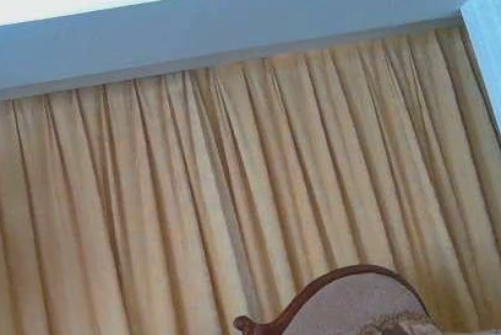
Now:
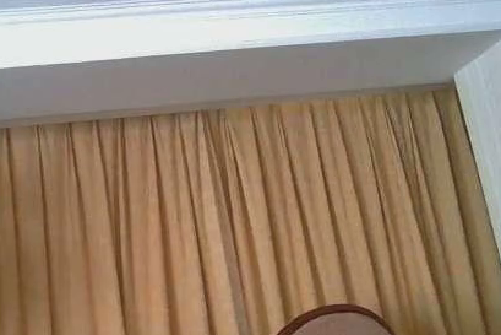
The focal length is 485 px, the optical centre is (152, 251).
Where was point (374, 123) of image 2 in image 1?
[374, 69]
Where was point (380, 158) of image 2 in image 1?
[383, 107]
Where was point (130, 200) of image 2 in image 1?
[119, 173]
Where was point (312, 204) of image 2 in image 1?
[315, 161]
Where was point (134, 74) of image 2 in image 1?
[111, 29]
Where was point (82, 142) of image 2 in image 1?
[63, 115]
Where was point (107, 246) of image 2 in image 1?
[98, 223]
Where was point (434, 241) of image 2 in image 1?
[446, 191]
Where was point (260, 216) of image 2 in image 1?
[260, 179]
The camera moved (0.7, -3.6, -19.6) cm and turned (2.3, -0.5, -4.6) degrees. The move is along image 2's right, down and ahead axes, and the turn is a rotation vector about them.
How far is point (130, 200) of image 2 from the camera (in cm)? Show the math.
Same point in image 1: (119, 173)
Lens distortion: small
Corrected for the turn = (119, 173) rotated by (-2.3, 0.5, 4.6) degrees = (129, 191)
Disparity in y = 191 - 200 = -9 px, too small to triangulate
Estimated depth: about 286.4 cm
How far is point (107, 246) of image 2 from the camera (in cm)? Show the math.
Same point in image 1: (98, 223)
Lens distortion: small
Corrected for the turn = (98, 223) rotated by (-2.3, 0.5, 4.6) degrees = (104, 238)
Disparity in y = 238 - 246 = -8 px, too small to triangulate
Estimated depth: about 278.5 cm
